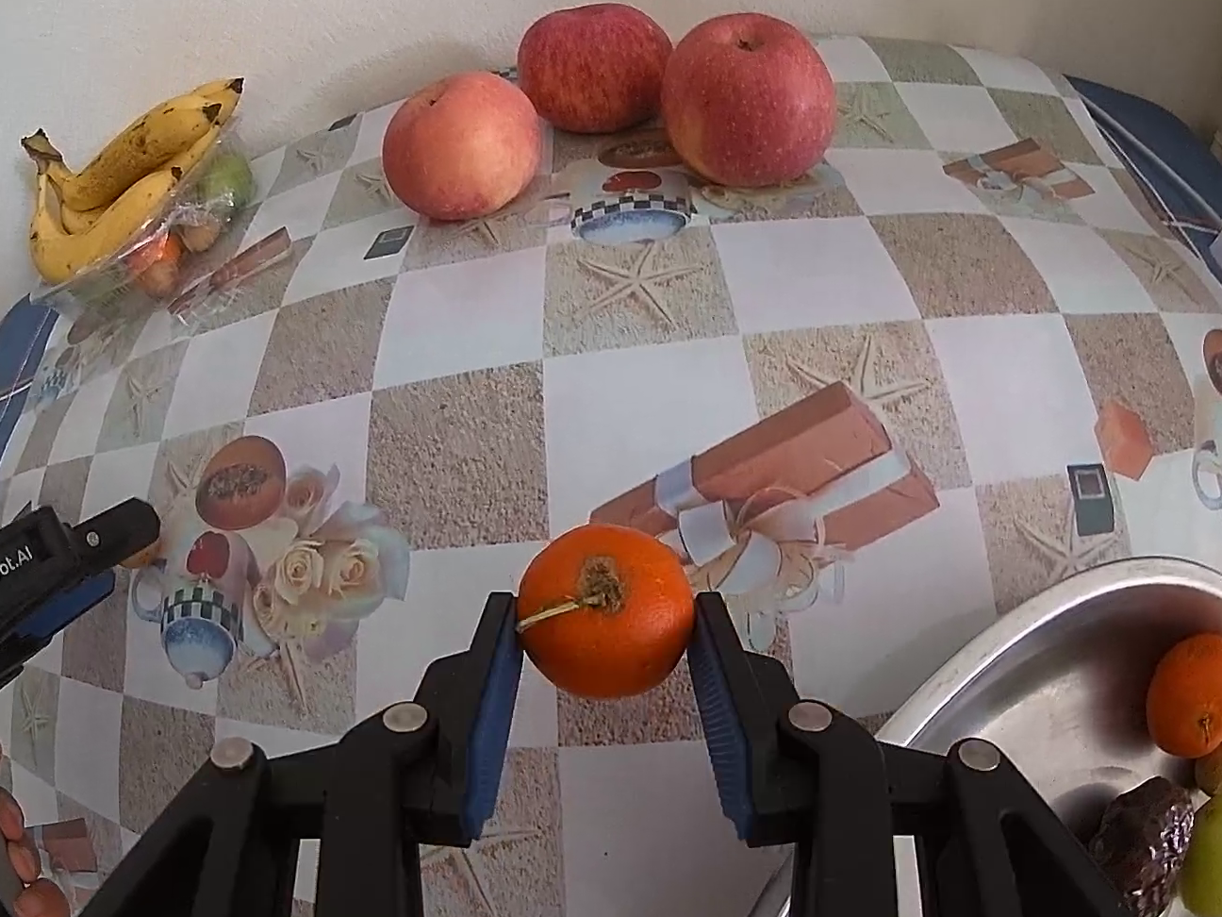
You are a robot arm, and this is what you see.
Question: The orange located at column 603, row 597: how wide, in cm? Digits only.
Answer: 3.4

